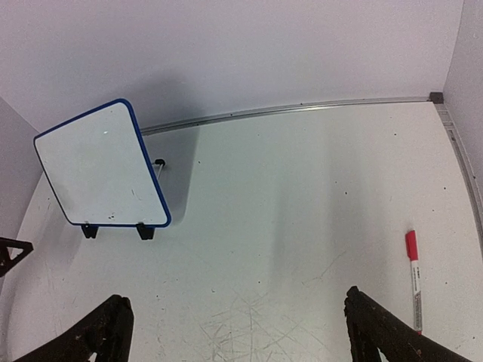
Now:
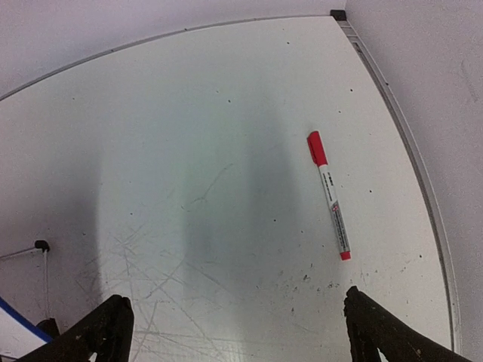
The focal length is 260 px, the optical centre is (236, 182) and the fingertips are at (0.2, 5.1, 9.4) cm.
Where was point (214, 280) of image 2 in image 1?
[320, 341]
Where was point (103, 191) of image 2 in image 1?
[234, 259]
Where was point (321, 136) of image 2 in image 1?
[416, 234]
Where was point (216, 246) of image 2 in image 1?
[325, 317]
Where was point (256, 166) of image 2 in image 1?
[364, 255]
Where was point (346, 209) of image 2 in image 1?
[425, 297]
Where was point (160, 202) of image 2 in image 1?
[284, 276]
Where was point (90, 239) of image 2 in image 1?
[219, 296]
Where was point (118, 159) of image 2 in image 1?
[249, 233]
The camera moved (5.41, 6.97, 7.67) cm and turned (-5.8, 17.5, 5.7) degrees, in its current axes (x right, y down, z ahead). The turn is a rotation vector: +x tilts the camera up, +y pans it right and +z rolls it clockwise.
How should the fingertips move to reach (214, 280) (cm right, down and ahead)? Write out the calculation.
In image 1: (320, 341)
Lens distortion: too large to triangulate
Depth ≈ 23.7 cm
Right of the camera ≈ -2.0 cm
Down from the camera ≈ 9.4 cm
Offset = (right, down, depth) - fingertips = (-2.0, 9.4, 23.7) - (0.2, 5.1, 9.4) = (-2.2, 4.3, 14.3) cm
Would the fingertips close on that exact spot? no
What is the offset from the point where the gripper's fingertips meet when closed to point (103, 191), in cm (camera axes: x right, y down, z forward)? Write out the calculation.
In image 1: (234, 259)
Lens distortion: too large to triangulate
Depth ≈ 28.8 cm
Right of the camera ≈ -16.1 cm
Down from the camera ≈ 1.2 cm
Offset = (right, down, depth) - fingertips = (-16.1, 1.2, 28.8) - (0.2, 5.1, 9.4) = (-16.3, -3.9, 19.4) cm
Would the fingertips close on that exact spot? no
